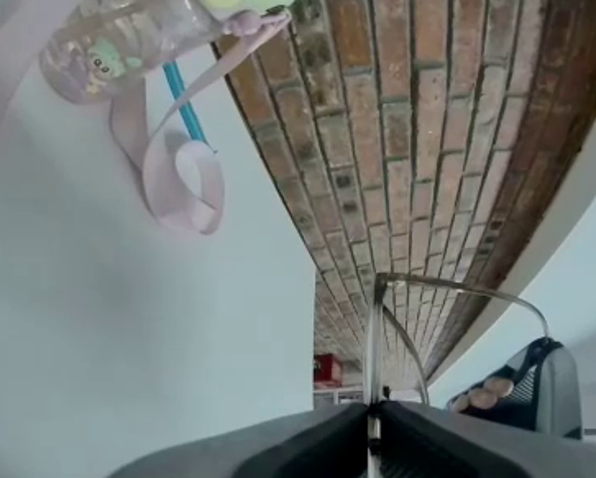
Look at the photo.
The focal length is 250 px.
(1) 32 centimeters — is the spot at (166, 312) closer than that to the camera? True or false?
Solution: true
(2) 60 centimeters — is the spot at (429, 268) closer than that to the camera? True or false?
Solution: false
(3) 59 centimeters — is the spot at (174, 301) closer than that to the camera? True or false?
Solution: true
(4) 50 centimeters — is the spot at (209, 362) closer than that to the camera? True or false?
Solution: true
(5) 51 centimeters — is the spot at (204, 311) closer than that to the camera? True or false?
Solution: true
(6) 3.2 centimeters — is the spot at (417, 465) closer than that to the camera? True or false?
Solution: false
